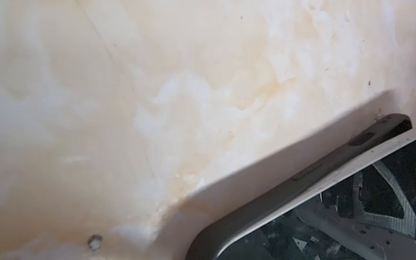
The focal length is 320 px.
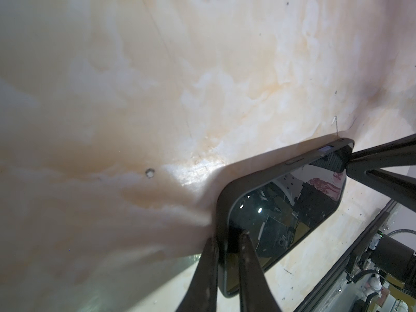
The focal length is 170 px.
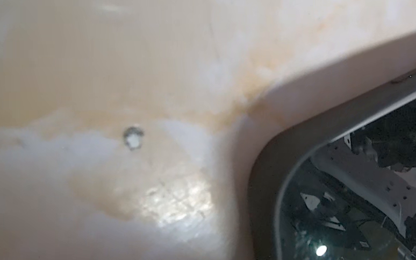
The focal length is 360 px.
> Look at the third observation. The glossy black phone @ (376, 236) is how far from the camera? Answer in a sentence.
From the lens, the glossy black phone @ (376, 236) is about 9.8 cm away.
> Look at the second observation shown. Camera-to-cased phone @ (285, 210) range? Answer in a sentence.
The cased phone @ (285, 210) lies at roughly 11.2 cm from the camera.
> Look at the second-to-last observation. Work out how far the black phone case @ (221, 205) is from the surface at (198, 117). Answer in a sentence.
distance from the black phone case @ (221, 205) to the surface at (198, 117) is roughly 4.3 cm
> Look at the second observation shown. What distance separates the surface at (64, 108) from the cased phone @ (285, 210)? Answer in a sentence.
Measured in 3D, the distance from the surface at (64, 108) to the cased phone @ (285, 210) is 11.8 cm.
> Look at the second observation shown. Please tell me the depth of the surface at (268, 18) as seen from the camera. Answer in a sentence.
Along the camera's viewing axis, the surface at (268, 18) is 7.3 cm out.
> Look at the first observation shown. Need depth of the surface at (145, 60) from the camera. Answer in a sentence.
Along the camera's viewing axis, the surface at (145, 60) is 8.1 cm out.
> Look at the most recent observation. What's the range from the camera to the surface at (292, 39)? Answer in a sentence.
Judging by eye, the surface at (292, 39) is 7.8 cm from the camera.
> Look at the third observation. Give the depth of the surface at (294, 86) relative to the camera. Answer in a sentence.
The camera's distance to the surface at (294, 86) comes out to 8.1 cm.
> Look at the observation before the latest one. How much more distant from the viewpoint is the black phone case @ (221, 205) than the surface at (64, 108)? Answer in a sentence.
Along the viewing axis, the black phone case @ (221, 205) lies beyond the surface at (64, 108) by 3.7 cm.
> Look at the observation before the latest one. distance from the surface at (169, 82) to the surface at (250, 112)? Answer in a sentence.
In the real scene, the surface at (169, 82) and the surface at (250, 112) are separated by 4.2 cm, point to point.
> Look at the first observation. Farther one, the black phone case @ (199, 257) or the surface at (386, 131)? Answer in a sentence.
Of the black phone case @ (199, 257) and the surface at (386, 131), the more remote from the camera is the surface at (386, 131).
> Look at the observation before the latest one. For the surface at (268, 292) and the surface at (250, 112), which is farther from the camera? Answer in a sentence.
For the surface at (268, 292) versus the surface at (250, 112), the deeper object is the surface at (250, 112).
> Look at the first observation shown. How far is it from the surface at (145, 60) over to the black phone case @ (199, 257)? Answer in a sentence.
The straight-line distance between the surface at (145, 60) and the black phone case @ (199, 257) is 5.2 cm.
